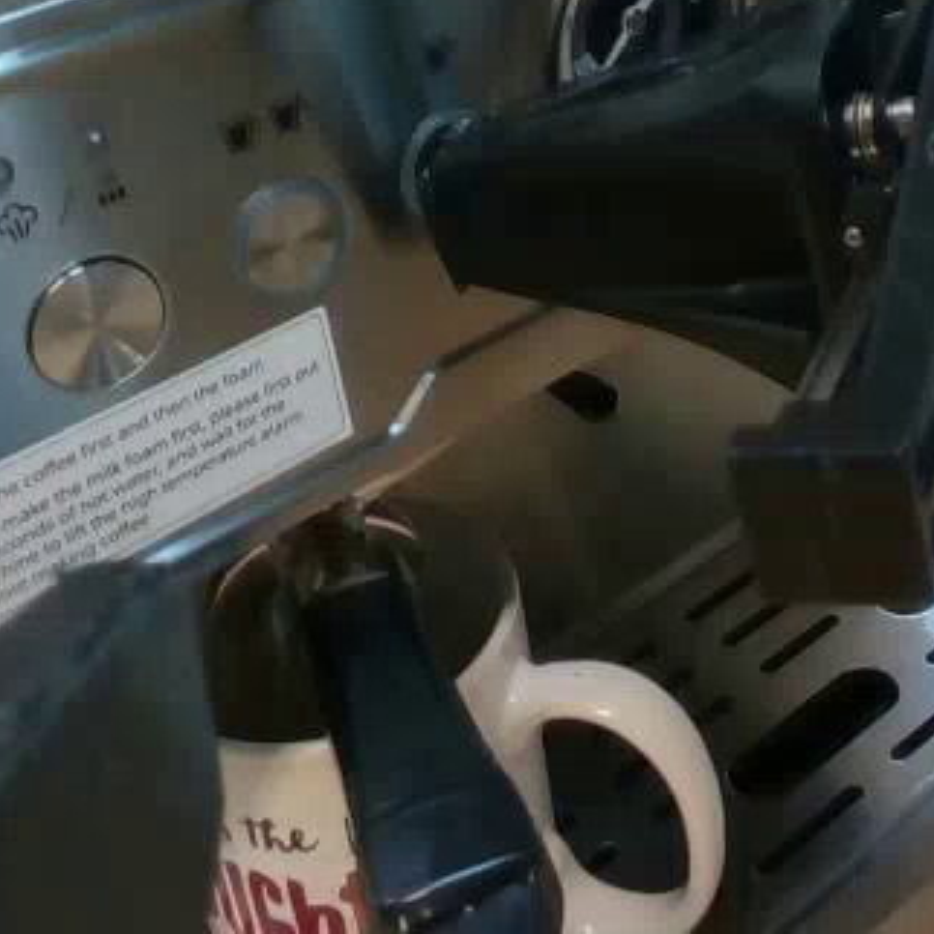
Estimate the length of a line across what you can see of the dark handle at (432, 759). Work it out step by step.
Actual size ≈ 2.2 cm
Endpoints: (348, 802), (480, 736)
Size in pixels = √((480 − 348)² + (802 − 736)²) = 148 px
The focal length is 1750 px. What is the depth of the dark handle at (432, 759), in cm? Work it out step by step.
Depth = focal length × actual size / size in pixels = 1750 × 2.2 / 148 = 26.0 cm
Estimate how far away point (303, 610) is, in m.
0.300
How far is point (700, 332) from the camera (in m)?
0.252
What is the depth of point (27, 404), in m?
0.238
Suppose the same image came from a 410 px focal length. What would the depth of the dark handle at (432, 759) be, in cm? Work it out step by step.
Depth = focal length × actual size / size in pixels = 410 × 2.2 / 148 = 6.1 cm
